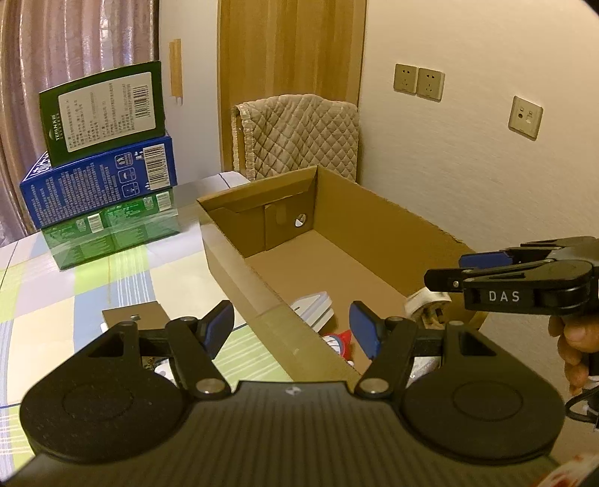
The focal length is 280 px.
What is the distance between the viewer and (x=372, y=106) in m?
0.844

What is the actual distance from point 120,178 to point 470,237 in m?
0.878

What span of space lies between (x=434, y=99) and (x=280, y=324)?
2.472 feet

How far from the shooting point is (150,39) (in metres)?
0.949

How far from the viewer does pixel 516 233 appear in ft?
1.913

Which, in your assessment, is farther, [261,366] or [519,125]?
[519,125]

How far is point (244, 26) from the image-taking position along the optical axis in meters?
0.532

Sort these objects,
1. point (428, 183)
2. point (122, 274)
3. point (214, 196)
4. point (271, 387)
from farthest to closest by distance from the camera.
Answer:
point (428, 183) > point (122, 274) > point (214, 196) > point (271, 387)

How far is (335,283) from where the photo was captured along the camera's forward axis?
0.416 meters

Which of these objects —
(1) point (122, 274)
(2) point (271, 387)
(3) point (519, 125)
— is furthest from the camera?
(3) point (519, 125)

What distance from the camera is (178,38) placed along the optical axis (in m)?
0.744

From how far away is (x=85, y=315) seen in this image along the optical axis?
1.071ft

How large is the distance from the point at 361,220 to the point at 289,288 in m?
0.148

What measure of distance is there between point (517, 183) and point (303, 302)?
2.121ft

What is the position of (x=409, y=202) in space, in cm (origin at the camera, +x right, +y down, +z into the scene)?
(38.4, -11.8, 87.0)

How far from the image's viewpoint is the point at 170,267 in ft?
1.407

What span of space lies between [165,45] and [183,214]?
0.889 m

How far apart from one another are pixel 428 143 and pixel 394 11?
1.468 ft

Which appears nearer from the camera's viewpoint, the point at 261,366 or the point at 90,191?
the point at 261,366

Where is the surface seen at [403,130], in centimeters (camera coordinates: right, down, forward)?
(34.7, -33.8, 78.5)

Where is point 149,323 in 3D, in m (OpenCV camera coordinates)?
(-0.186, 0.111, 0.314)

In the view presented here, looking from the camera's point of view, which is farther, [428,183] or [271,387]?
[428,183]

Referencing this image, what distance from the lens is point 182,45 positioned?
2.364 feet
